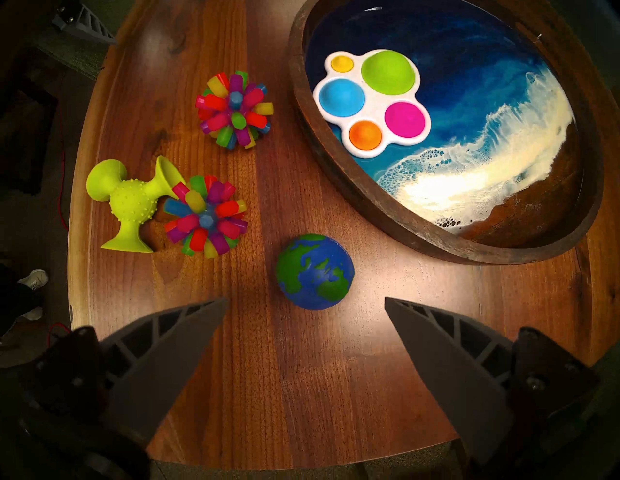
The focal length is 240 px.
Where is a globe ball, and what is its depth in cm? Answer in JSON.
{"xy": [315, 270], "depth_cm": 17.2}
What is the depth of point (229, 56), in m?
0.272
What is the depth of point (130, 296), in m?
0.240
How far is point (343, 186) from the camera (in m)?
0.221
